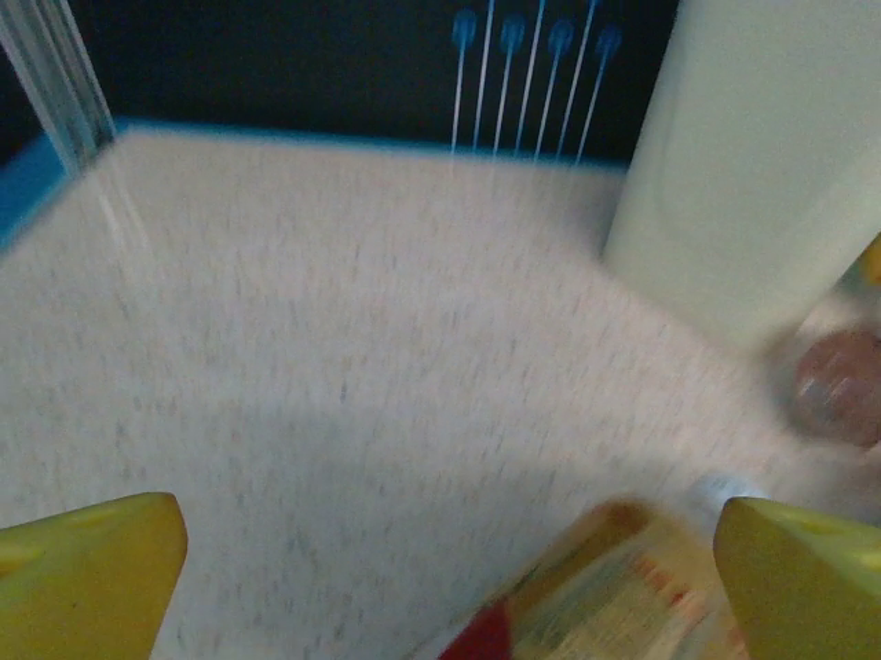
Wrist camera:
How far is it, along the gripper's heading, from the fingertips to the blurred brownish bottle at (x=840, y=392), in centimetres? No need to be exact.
14 cm
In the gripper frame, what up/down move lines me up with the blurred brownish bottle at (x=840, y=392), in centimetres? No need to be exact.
down: 6 cm
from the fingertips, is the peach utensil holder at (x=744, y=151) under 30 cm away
yes
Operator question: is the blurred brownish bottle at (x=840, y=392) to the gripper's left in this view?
no
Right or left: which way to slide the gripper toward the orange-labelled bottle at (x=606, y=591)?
right
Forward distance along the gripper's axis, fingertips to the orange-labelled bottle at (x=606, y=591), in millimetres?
32 mm
